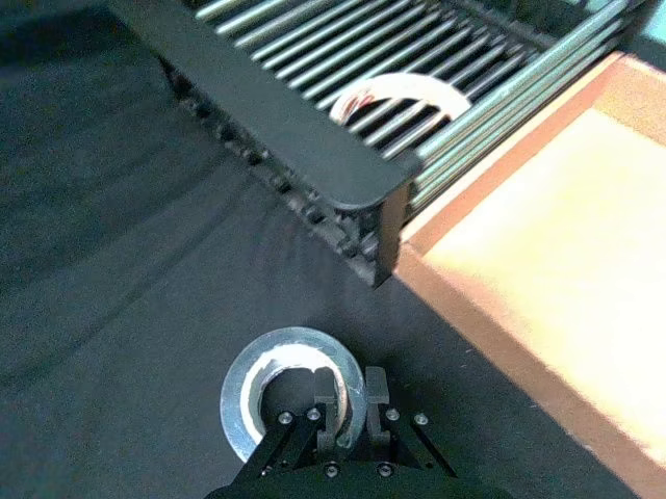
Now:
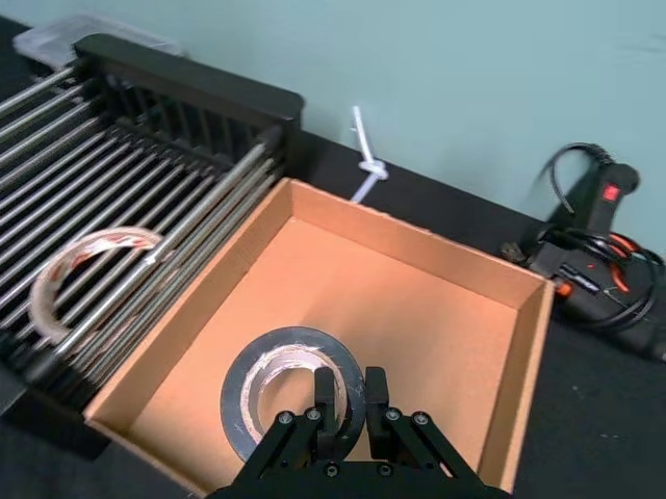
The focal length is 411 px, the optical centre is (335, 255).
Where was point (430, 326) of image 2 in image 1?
out of view
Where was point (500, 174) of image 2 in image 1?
out of view
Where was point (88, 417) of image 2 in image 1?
[403, 240]
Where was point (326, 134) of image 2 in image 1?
hidden
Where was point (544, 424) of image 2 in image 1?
out of view
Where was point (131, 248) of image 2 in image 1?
[415, 102]
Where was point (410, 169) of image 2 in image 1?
out of view
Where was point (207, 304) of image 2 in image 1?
[503, 171]
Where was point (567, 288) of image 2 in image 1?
out of view
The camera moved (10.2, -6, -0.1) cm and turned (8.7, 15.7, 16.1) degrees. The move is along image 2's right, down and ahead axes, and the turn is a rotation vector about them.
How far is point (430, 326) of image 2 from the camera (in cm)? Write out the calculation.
Match in image 1: out of view, so can't triangulate
Depth ≈ 28.1 cm
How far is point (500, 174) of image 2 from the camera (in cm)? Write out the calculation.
Match in image 1: out of view, so can't triangulate
Depth ≈ 34.6 cm
